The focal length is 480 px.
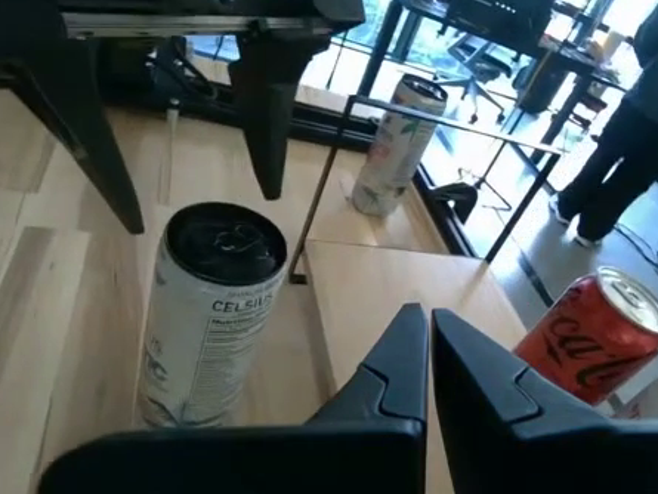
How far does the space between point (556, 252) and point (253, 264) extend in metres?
2.575

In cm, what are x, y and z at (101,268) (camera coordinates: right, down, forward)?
(-17.3, 1.6, 39.4)

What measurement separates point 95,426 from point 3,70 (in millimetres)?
211

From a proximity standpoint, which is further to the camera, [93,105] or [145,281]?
[145,281]

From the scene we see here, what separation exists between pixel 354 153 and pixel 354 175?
60 mm

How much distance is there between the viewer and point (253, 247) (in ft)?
0.742

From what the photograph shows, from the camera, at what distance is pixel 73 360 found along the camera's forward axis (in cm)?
33.2

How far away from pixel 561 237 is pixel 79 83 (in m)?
2.812

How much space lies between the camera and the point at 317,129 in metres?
0.659

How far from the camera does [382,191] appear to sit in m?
0.539

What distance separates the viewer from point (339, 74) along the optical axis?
312.0 cm

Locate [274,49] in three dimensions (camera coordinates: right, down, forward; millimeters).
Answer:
(-23, -87, 216)

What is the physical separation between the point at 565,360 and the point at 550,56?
8.434ft

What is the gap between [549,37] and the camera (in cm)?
247.4

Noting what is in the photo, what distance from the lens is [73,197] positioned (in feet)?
1.453

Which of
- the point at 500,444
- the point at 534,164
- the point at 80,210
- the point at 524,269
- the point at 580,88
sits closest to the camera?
the point at 500,444

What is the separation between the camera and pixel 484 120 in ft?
11.574

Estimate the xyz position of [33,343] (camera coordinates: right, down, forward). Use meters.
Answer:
(-0.187, 0.062, 0.332)

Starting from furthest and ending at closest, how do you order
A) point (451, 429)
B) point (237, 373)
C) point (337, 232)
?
point (337, 232) → point (237, 373) → point (451, 429)

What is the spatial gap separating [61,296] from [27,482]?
13.1 cm

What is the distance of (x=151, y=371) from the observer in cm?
25.4

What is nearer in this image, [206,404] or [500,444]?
[500,444]

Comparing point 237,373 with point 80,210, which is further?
point 80,210
